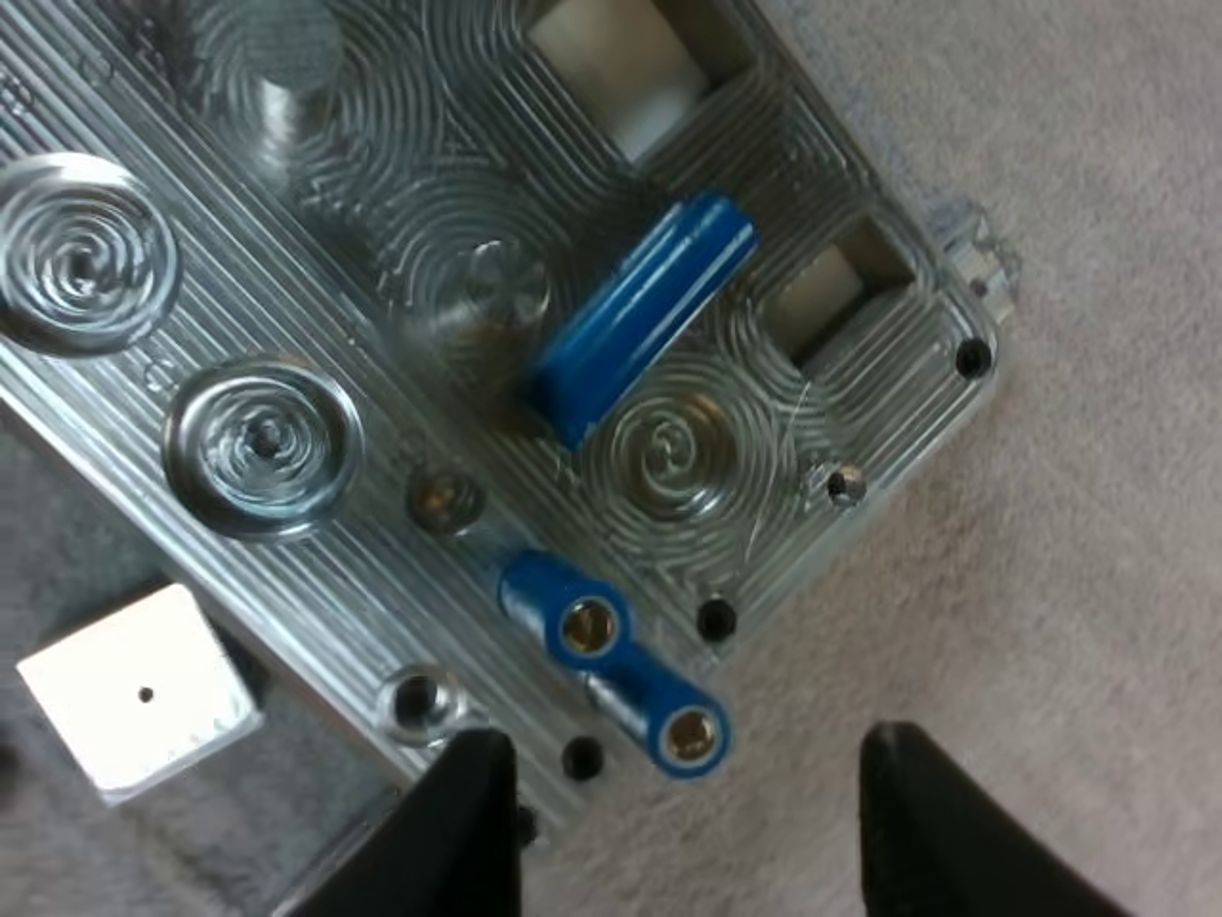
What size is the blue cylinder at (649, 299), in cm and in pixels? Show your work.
Physical size ≈ 6.1 cm
Endpoints: (544, 416), (734, 207)
Size in pixels = √((734 - 544)² + (416 - 207)²) = 282 px
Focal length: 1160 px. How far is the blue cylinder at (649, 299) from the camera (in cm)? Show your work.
Distance from the camera = focal length · physical size / size in pixels = 1160 · 6.1 / 282 = 25.1 cm
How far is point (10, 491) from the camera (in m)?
0.286
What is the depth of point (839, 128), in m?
0.282
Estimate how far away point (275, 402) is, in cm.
25.0
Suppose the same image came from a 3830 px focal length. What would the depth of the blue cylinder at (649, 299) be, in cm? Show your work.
Distance from the camera = focal length · physical size / size in pixels = 3830 · 6.1 / 282 = 82.8 cm
